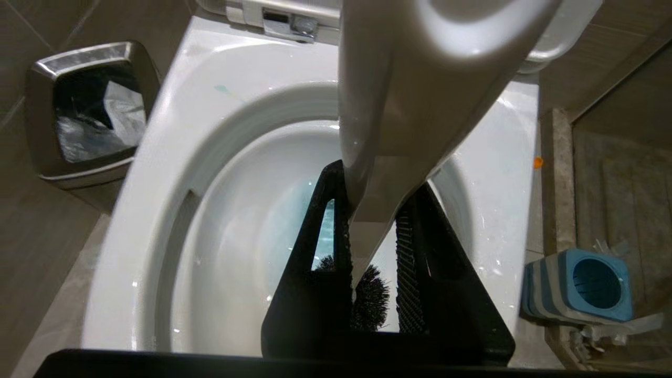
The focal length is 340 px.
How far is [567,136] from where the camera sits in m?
0.79

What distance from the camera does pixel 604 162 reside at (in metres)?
0.81

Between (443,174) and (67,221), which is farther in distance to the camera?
(67,221)

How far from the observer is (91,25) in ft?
1.95

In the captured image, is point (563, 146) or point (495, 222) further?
point (563, 146)

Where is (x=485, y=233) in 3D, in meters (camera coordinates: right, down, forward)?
(0.139, 0.041, 0.318)

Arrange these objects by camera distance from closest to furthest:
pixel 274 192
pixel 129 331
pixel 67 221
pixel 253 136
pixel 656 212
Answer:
pixel 129 331 → pixel 253 136 → pixel 274 192 → pixel 67 221 → pixel 656 212

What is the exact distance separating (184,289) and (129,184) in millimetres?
113

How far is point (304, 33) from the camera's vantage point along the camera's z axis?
37.5 cm

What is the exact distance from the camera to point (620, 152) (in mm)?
824

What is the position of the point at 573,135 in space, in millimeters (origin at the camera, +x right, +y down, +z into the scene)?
(563, -133, 800)

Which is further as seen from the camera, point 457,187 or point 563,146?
point 563,146

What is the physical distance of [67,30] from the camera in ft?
1.82

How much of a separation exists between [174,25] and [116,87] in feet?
1.06

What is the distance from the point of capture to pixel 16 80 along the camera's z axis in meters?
0.49

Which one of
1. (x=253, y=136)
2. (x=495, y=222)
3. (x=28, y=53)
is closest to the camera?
(x=495, y=222)

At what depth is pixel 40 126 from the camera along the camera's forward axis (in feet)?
1.50

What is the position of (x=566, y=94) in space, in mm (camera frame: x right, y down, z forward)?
(514, -217, 753)

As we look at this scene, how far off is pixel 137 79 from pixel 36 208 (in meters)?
0.30

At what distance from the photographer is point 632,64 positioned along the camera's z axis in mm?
646

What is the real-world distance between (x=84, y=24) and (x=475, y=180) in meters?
0.69

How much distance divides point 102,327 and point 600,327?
28.86 inches
